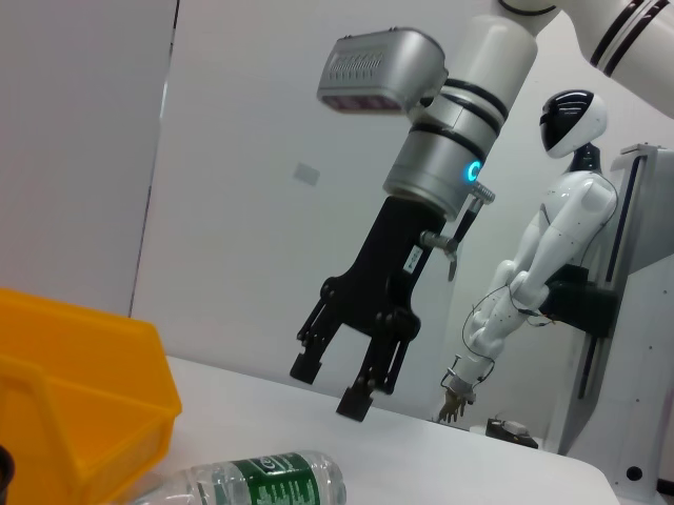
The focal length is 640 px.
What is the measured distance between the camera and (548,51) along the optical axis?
239.0 centimetres

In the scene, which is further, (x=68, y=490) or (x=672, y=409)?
(x=672, y=409)

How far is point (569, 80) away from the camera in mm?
2388

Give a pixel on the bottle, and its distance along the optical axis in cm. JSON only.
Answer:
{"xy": [263, 479], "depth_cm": 42.2}

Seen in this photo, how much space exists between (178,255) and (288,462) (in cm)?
44.0

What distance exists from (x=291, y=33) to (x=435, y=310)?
1.259 feet

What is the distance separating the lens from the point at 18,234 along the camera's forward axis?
0.612 meters

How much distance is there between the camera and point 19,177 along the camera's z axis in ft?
1.962

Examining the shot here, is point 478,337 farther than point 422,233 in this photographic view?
Yes

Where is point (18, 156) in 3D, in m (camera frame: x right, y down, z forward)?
(-0.284, -0.091, 0.590)

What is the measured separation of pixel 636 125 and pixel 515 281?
933 millimetres

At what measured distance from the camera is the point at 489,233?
97.26 inches

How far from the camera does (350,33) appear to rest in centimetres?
78.0

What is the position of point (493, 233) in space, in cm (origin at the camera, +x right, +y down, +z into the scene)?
(62.6, -8.6, 246.7)

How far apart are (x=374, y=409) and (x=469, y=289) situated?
179.7 centimetres

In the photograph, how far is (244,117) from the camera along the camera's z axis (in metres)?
0.805

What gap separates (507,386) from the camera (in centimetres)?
251.4

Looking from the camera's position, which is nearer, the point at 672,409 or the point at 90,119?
the point at 90,119
